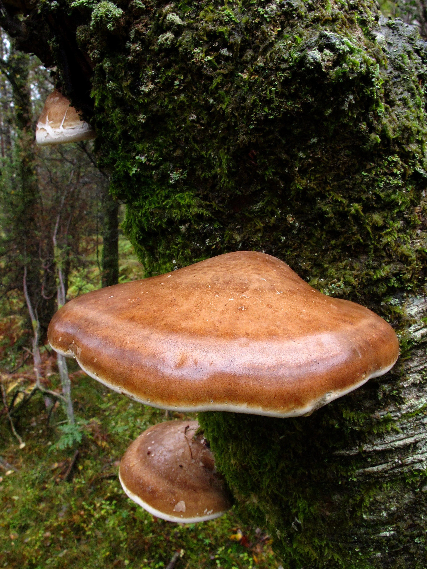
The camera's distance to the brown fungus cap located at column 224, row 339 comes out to 15.8 cm.
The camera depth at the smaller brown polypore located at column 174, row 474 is 31.0 cm.
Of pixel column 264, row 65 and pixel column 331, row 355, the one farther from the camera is pixel column 264, row 65.
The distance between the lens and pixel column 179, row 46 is 21.9 cm.
